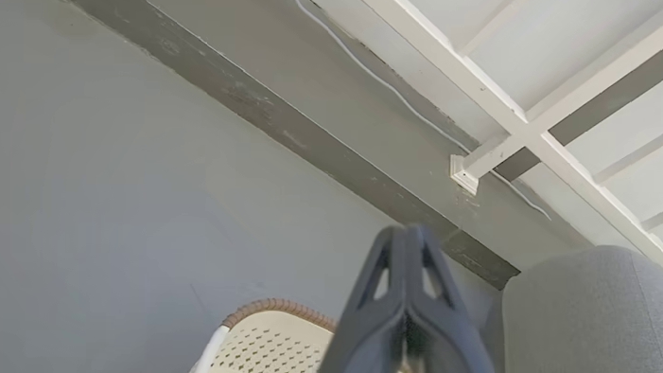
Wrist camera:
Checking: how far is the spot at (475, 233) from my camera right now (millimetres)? 847
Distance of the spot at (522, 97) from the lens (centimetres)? 102.7
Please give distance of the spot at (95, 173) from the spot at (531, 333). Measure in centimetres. 60.9
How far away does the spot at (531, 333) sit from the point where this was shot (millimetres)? 627
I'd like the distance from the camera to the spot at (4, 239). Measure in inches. 18.8
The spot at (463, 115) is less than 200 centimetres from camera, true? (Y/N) Y
